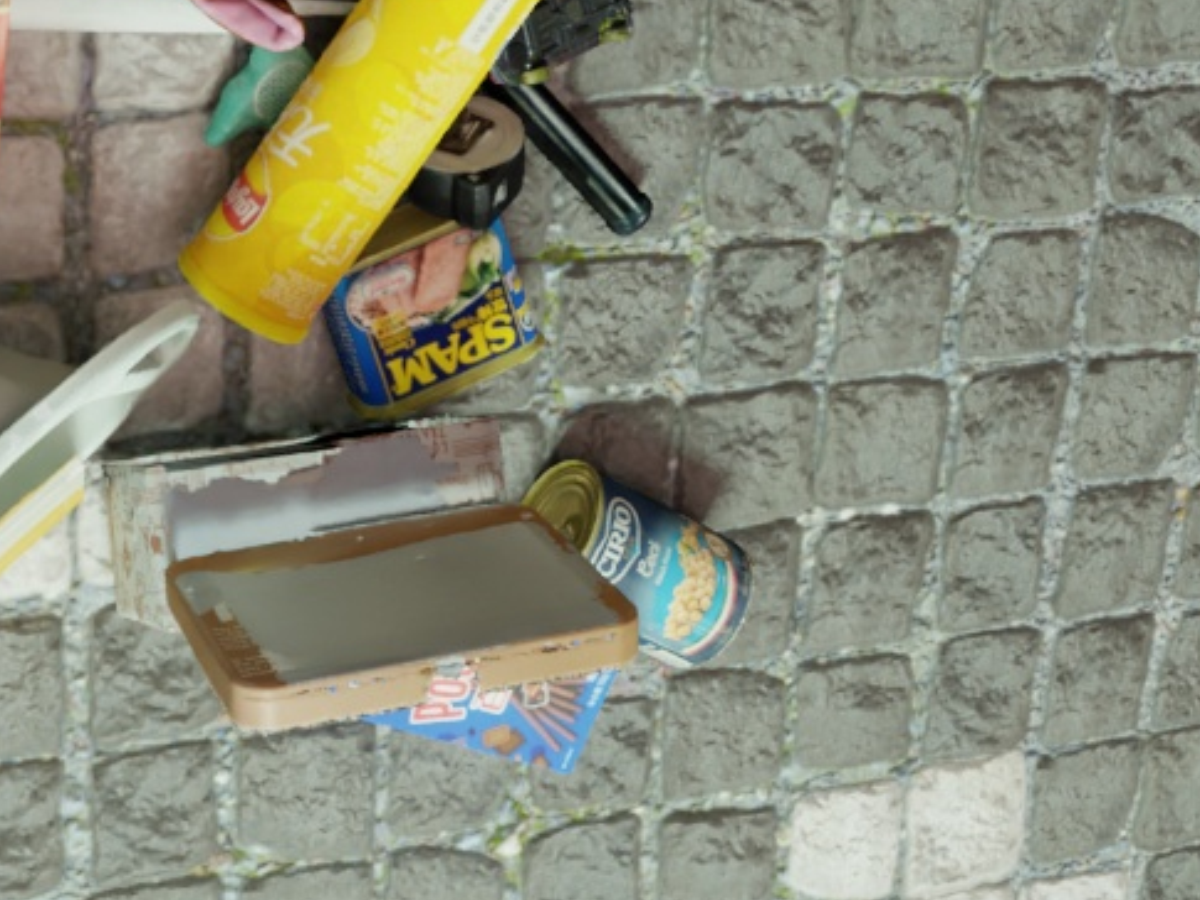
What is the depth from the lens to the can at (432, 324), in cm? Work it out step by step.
Opposite edges: (328, 337), (518, 270)
Physical span parallel to the image plane ≈ 10.0 cm
Apparent span = sqrt((518 - 328)^2 + (337 - 270)^2) = 201 px
Focal length ≈ 2270 px
Distance = focal length * physical span / apparent span = 2270 * 10.0 / 201 = 112.9 cm
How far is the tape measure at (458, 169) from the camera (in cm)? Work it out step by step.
Opposite edges: (513, 110), (437, 217)
Physical span parallel to the image plane ≈ 6.4 cm
Apparent span = sqrt((513 - 437)^2 + (217 - 110)^2) = 131 px
Distance = focal length * physical span / apparent span = 2270 * 6.4 / 131 = 110.9 cm
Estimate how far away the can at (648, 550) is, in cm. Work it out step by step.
Opposite edges: (558, 461), (719, 652)
Physical span parallel to the image plane ≈ 13.2 cm
Apparent span = sqrt((719 - 558)^2 + (652 - 461)^2) = 250 px
Distance = focal length * physical span / apparent span = 2270 * 13.2 / 250 = 119.9 cm
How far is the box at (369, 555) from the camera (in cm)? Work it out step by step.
Opposite edges: (118, 606), (576, 548)
Physical span parallel to the image plane ≈ 20.8 cm
Apparent span = sqrt((576 - 118)^2 + (606 - 548)^2) = 462 px
Distance = focal length * physical span / apparent span = 2270 * 20.8 / 462 = 102.2 cm
